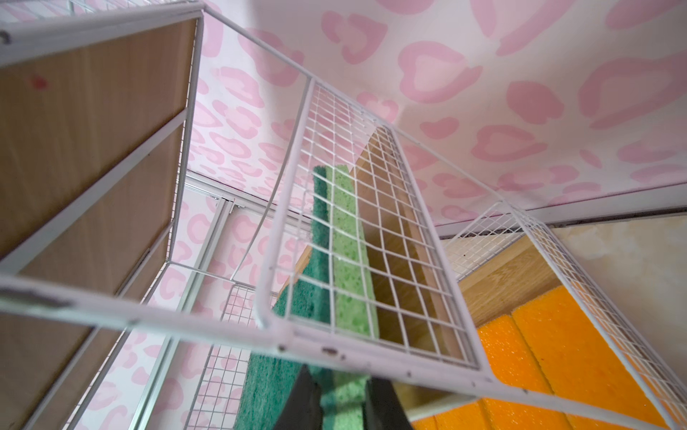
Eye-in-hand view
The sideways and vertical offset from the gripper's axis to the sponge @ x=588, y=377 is 8.3 inches to the right and 4.7 inches down.
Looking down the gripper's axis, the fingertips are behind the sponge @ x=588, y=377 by 2.4 inches.
